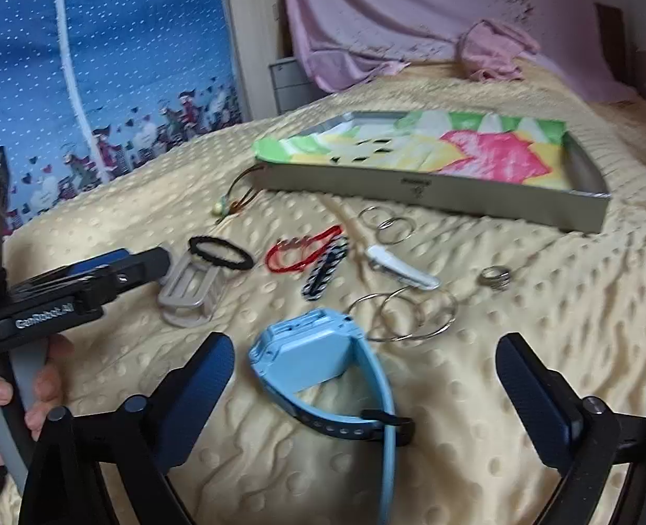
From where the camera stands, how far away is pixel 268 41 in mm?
1343

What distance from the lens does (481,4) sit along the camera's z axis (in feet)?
3.524

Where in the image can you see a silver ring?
[495,278]

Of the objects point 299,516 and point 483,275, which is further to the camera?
point 483,275

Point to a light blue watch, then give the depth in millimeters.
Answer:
(308, 353), 145 millimeters

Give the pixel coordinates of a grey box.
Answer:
(412, 195)

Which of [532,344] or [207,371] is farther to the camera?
[532,344]

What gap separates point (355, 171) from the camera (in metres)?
0.266

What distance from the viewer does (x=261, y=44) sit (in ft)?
4.303

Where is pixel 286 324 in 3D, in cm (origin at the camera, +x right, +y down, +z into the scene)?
(-1.8, 2.9, 14.9)

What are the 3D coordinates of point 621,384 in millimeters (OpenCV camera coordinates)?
(152, 68, 104)

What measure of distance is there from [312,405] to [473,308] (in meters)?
0.101

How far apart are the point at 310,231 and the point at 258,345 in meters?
0.131

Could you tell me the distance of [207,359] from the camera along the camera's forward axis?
9.7cm

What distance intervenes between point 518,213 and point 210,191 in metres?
0.318

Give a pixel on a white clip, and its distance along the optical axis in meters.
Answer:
[402, 271], 0.200 meters

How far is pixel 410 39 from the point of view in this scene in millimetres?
1164

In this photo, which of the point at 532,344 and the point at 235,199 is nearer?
the point at 532,344

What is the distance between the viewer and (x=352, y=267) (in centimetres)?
22.1

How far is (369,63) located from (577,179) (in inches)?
48.13

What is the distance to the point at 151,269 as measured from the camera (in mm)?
182

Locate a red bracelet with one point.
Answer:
(302, 250)

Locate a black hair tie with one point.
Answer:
(221,253)
